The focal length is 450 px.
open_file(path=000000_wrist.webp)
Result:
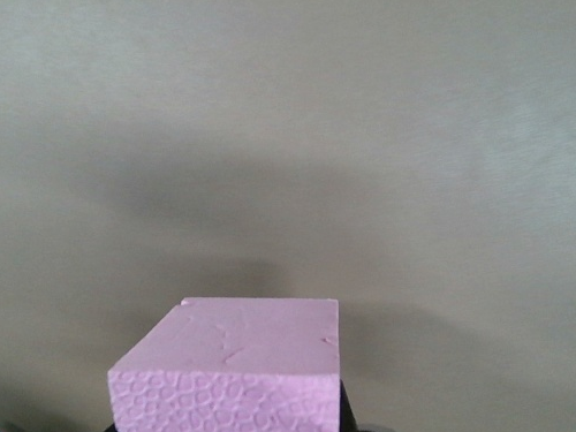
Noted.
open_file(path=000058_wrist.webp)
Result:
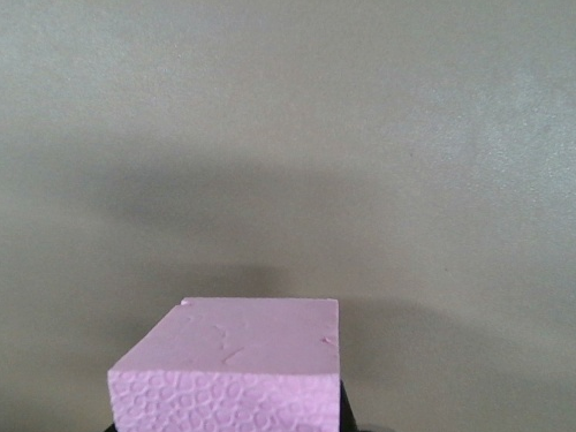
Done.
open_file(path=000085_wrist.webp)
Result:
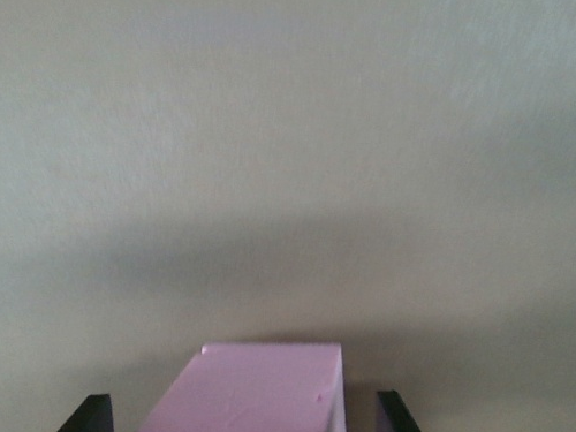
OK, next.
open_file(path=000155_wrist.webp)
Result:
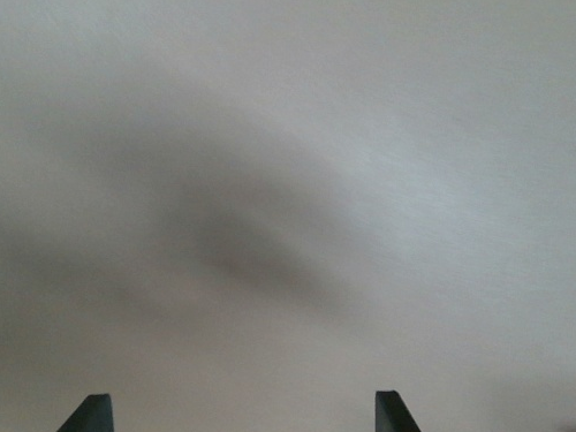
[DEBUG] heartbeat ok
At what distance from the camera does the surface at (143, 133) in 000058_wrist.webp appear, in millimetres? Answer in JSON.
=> {"answer_mm": 234}
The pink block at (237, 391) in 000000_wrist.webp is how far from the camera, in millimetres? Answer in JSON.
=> {"answer_mm": 108}
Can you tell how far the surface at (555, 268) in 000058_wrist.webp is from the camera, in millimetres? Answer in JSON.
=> {"answer_mm": 207}
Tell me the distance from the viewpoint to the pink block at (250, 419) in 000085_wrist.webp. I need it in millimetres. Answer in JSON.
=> {"answer_mm": 136}
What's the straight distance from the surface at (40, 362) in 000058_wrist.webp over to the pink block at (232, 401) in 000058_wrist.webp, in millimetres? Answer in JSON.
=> {"answer_mm": 209}
